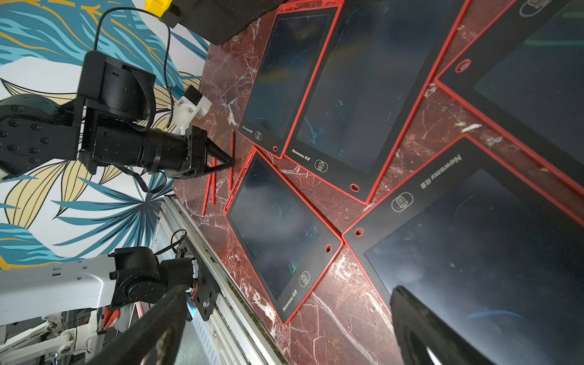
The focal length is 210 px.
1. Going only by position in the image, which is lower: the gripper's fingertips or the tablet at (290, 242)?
The gripper's fingertips
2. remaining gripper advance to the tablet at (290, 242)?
About 15.5 centimeters
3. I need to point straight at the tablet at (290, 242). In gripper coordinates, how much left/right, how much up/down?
0.3 centimeters to the right, 11.1 centimeters down
